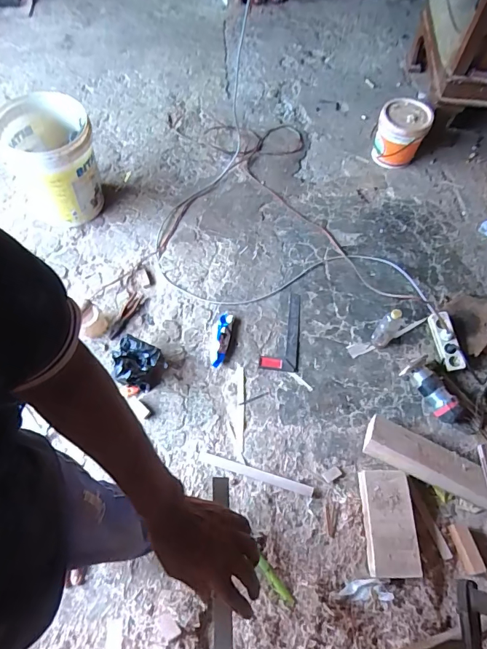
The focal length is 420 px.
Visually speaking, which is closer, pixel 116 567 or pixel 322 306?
pixel 116 567

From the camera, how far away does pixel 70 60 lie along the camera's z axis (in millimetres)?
1942

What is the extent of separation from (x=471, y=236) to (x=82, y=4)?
2.184 meters

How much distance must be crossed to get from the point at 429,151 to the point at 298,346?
3.676ft

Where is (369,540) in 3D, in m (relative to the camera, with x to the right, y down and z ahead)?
(0.335, 0.575, 1.099)

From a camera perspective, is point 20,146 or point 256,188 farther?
point 256,188

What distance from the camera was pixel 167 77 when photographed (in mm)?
1916

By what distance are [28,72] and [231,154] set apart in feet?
3.539

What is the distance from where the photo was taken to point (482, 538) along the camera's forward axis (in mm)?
1137

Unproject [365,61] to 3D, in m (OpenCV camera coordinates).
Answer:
(0.629, -1.353, 2.202)

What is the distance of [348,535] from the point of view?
1.143 m

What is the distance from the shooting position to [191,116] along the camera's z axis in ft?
6.170

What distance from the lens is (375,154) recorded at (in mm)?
1773

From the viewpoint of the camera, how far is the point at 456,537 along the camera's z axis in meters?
1.146

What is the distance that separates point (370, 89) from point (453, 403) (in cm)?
151.6

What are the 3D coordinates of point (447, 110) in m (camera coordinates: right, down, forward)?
(0.830, -0.871, 1.742)

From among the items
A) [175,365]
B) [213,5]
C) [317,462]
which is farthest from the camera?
[213,5]

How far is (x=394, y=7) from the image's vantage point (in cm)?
222.0

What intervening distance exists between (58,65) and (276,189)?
121.2 centimetres

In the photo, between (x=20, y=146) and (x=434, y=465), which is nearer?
(x=434, y=465)

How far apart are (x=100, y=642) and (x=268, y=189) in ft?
5.176

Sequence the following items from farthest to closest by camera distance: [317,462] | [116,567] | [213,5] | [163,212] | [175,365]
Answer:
[213,5]
[163,212]
[175,365]
[317,462]
[116,567]

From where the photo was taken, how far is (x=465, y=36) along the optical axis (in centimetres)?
153.5
